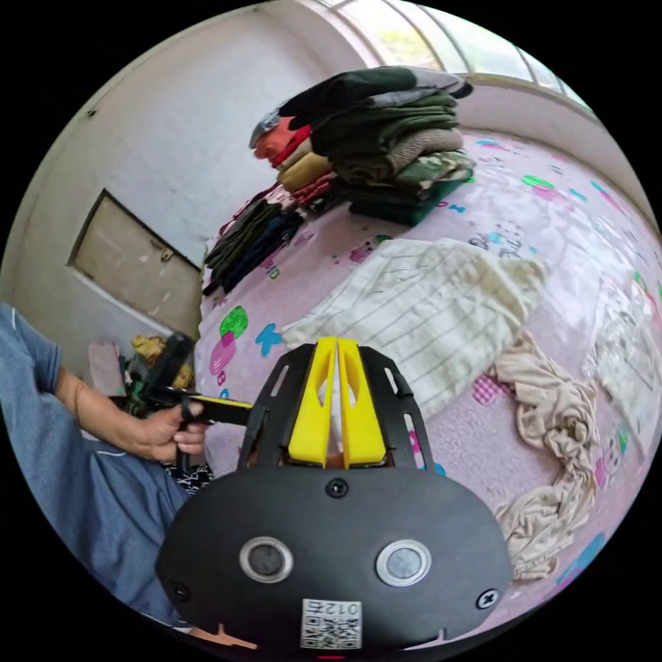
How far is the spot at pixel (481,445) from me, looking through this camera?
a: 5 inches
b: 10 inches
b
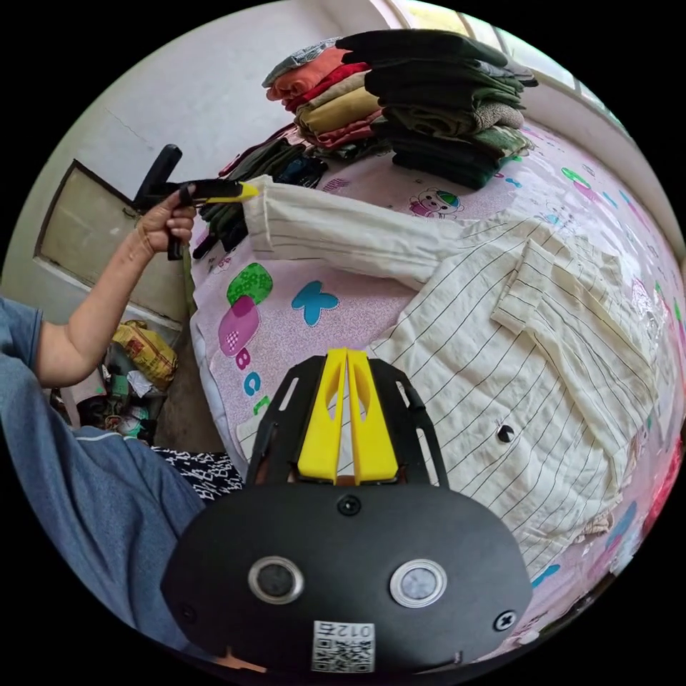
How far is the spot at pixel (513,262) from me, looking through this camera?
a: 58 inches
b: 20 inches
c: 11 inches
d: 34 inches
c
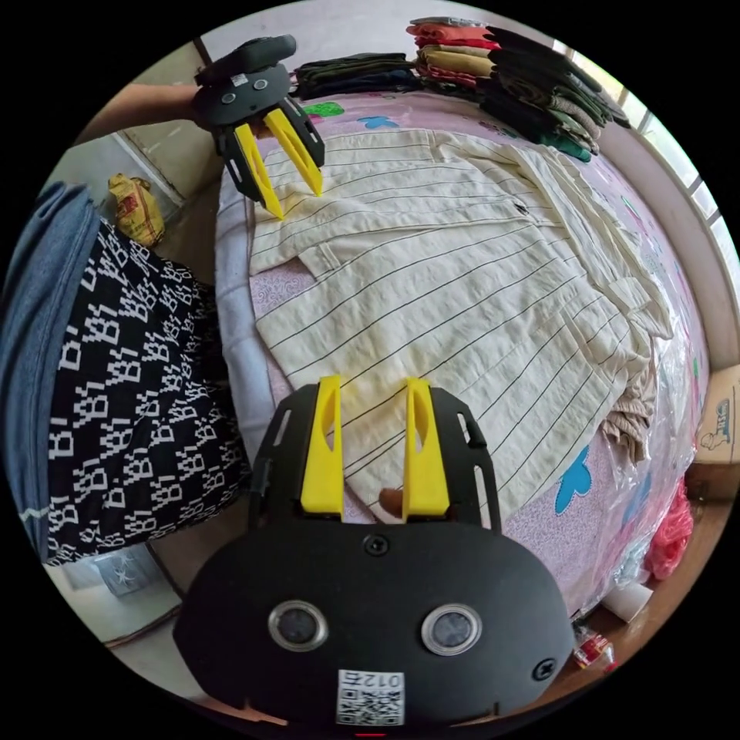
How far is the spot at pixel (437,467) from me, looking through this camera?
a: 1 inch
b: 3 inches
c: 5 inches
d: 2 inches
b
